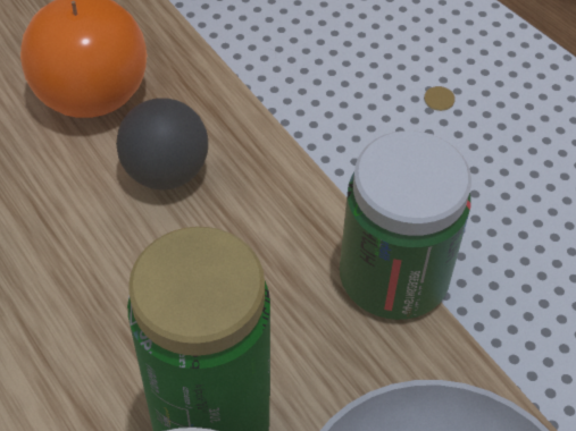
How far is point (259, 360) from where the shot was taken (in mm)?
466

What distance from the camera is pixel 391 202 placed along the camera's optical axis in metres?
0.527

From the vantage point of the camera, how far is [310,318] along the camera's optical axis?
0.604m

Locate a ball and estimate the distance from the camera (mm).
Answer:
(161, 143), 612 mm

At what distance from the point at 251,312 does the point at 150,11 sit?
37.3cm

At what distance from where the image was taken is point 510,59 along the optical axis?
0.724 metres

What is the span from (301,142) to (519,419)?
239 mm

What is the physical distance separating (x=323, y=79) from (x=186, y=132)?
0.435 feet

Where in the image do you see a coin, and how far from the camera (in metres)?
(439,98), 0.700 metres

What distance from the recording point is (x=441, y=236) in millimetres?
538

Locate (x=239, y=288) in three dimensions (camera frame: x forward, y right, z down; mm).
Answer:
(439, -21, 31)

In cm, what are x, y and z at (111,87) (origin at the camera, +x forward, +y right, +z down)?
(64.6, -11.0, -8.0)

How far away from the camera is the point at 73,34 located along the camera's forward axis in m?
0.632

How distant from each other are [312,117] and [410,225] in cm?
18.7

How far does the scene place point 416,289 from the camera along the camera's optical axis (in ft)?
1.876

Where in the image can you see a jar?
(202, 334)

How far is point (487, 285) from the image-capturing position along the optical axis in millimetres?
619
